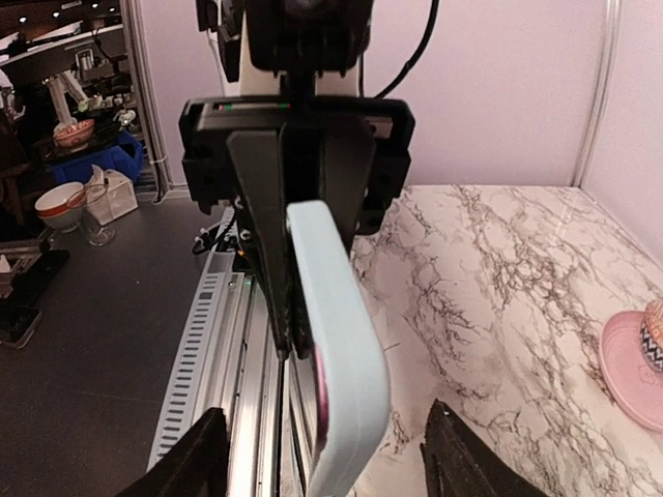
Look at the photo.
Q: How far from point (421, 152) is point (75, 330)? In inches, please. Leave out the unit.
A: 28.8
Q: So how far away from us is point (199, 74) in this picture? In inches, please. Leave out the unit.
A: 24.8
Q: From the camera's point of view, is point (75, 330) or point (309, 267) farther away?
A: point (75, 330)
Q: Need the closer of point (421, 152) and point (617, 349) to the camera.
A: point (617, 349)
